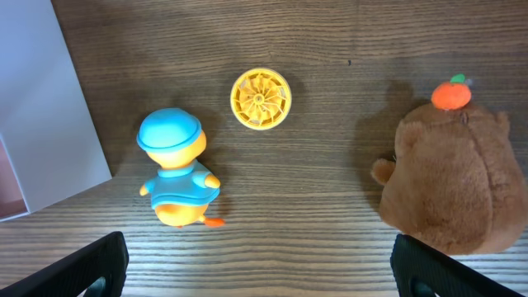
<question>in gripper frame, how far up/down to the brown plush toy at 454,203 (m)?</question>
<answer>The gripper's vertical error to the brown plush toy at 454,203, expressed in its own frame, is 0.033 m down.</answer>
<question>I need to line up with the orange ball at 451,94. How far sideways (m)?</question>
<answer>For the orange ball at 451,94: 0.136 m to the right.</answer>
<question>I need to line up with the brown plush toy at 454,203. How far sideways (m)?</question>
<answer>For the brown plush toy at 454,203: 0.125 m to the right.</answer>
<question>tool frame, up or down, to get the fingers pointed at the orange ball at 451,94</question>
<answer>In the tool frame, pointing straight at the orange ball at 451,94 requires the gripper to move up.</answer>
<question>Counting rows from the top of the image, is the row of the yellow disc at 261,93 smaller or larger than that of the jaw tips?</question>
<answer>The row number is smaller for the yellow disc at 261,93.</answer>
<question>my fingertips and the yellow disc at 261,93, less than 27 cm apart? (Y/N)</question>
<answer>Y</answer>
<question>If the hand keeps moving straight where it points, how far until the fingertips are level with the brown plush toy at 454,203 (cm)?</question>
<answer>About 7.1 cm, forward only.</answer>
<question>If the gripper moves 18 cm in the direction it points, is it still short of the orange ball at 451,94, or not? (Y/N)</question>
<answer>N</answer>
